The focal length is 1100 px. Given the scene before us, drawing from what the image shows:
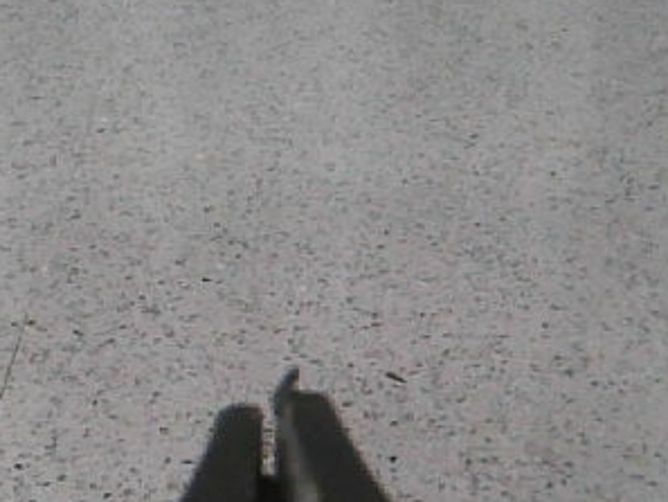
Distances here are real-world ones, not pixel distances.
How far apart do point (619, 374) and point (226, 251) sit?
14.2cm

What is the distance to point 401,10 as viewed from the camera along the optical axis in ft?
1.884

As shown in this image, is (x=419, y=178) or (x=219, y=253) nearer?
(x=219, y=253)

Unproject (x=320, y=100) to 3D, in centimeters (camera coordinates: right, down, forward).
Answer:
(-0.6, -6.8, 49.7)

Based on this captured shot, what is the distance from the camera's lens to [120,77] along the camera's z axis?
0.510 m

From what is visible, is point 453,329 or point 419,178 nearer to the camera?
point 453,329

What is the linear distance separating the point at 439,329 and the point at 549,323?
0.038 metres

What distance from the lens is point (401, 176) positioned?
1.473 ft

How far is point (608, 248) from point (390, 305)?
88 mm

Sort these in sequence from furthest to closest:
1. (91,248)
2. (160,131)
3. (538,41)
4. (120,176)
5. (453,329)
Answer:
(538,41), (160,131), (120,176), (91,248), (453,329)

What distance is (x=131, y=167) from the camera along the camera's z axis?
1.475ft

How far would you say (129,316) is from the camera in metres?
0.376

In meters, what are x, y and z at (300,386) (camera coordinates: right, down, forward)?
(-0.011, 0.042, 0.353)

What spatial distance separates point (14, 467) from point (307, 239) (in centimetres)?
14.0

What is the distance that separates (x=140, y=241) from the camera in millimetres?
409

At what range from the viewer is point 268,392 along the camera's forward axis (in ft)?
1.148

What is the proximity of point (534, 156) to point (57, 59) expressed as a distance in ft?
0.754

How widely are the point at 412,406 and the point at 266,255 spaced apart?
0.088 metres

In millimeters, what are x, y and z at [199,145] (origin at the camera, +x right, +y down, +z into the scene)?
(-57, -45, 465)

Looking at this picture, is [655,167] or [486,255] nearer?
[486,255]

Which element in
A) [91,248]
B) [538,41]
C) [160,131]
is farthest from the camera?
[538,41]

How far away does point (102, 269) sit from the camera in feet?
1.297

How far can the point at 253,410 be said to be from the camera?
11.3cm
